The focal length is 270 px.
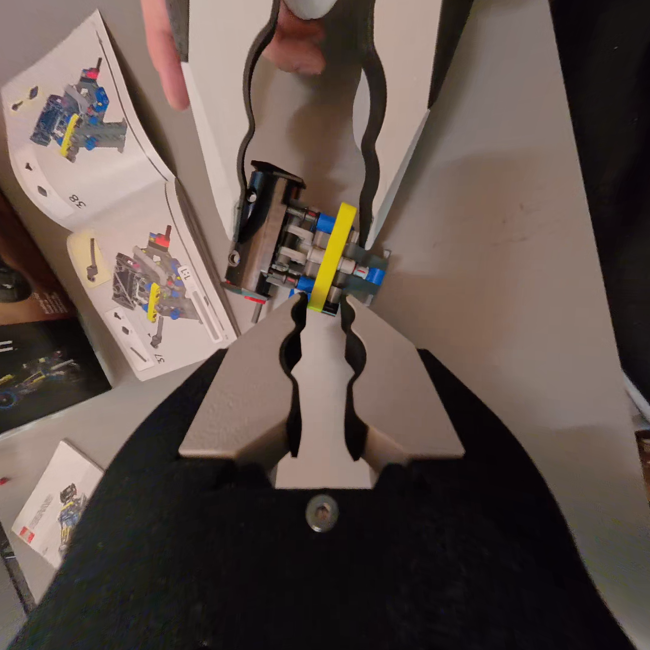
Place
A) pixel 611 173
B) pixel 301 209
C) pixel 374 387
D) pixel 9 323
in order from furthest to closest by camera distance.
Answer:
1. pixel 9 323
2. pixel 611 173
3. pixel 301 209
4. pixel 374 387

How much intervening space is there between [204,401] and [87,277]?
0.708 feet

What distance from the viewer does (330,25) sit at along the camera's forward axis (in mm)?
175

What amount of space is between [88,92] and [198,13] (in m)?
0.184

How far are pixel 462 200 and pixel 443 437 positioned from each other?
0.542 ft

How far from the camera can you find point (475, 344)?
0.188 meters

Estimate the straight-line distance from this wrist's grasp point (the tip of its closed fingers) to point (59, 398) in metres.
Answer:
0.213

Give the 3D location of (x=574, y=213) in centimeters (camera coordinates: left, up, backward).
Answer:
(-15.3, 6.8, -16.7)

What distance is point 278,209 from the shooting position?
130mm

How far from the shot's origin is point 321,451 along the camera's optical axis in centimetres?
21.8

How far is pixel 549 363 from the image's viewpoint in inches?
7.14

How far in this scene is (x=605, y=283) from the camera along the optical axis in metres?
0.180

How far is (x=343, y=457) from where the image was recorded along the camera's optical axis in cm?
21.6

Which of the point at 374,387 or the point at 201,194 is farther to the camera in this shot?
the point at 201,194

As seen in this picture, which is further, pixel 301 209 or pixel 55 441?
pixel 55 441

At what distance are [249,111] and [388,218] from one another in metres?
0.111

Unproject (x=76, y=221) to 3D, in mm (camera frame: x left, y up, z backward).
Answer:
(197, 82, -216)

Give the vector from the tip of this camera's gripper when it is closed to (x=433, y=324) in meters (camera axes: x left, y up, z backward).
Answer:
(-0.076, -0.014, -0.038)

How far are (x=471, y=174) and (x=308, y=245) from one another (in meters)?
0.121

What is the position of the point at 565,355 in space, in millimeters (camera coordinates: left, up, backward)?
(-158, -20, -179)

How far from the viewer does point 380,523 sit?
4.9 cm

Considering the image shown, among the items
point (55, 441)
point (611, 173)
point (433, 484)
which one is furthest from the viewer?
point (55, 441)

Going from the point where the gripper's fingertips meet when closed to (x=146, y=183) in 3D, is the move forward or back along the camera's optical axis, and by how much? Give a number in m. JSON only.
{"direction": "forward", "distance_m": 0.052}

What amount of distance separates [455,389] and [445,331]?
11.9 centimetres

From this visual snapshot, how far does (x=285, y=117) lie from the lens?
18.8 cm

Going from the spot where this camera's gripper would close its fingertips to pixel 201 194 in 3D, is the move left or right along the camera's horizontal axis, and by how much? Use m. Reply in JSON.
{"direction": "left", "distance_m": 0.093}
